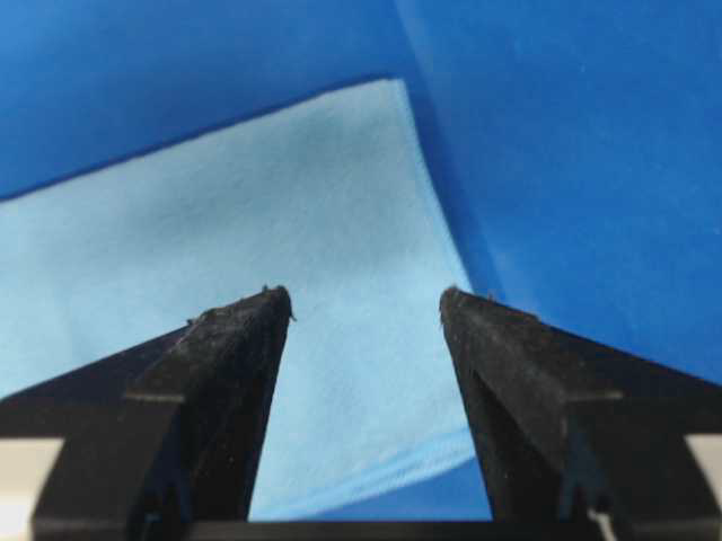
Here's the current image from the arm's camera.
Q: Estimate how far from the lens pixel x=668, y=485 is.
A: 7.1 cm.
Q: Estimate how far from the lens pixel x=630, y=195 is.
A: 28.8 cm.
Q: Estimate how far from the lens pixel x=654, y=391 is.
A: 8.8 cm.
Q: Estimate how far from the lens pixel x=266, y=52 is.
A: 29.0 cm.
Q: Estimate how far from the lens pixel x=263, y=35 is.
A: 29.1 cm.
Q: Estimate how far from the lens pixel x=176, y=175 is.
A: 27.5 cm.
